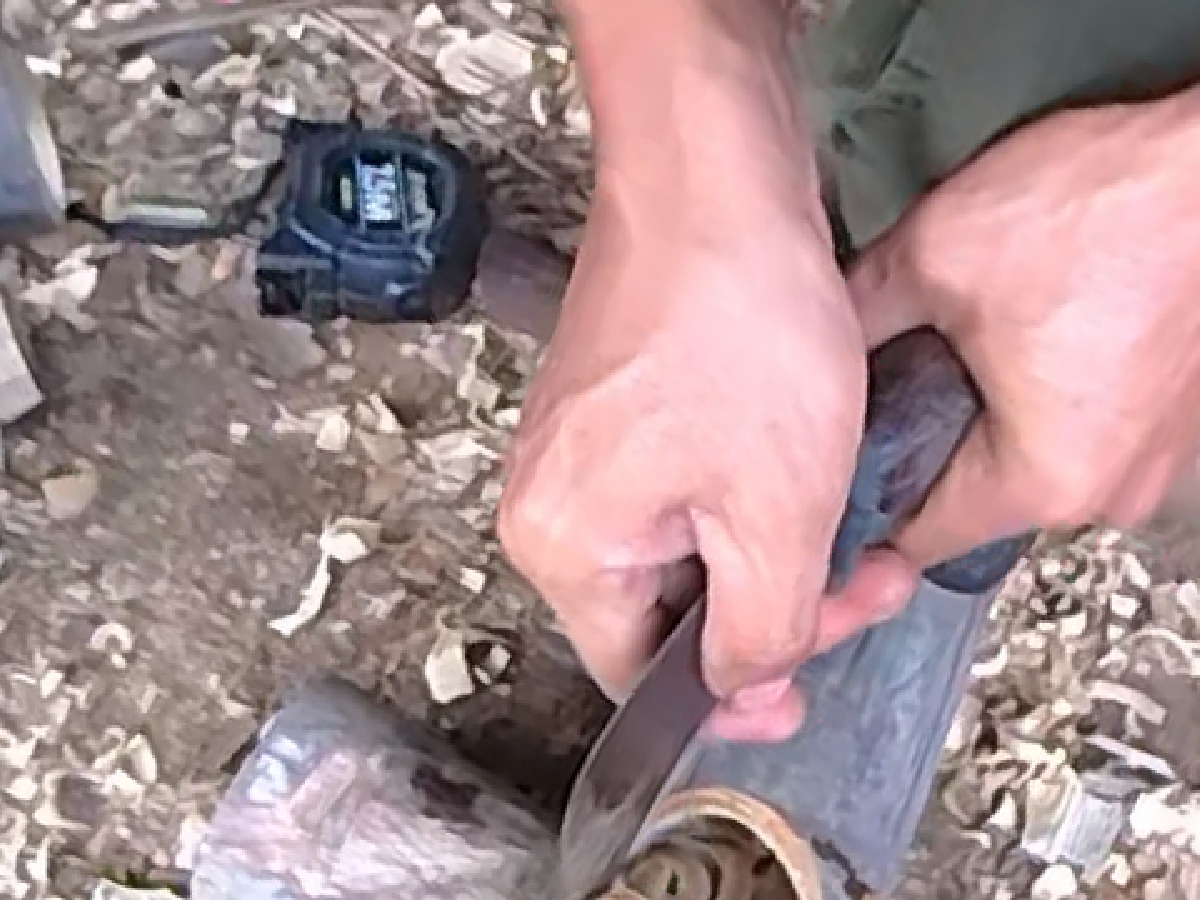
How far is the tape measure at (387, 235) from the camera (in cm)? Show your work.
Opposite edges: (266, 223), (489, 223)
Physical size ~ 8.7 cm
Size in the image = 489 - 266 = 223 px
Focal length ~ 1550 px
Distance = focal length * physical size / size in the image = 1550 * 8.7 / 223 = 60.5 cm
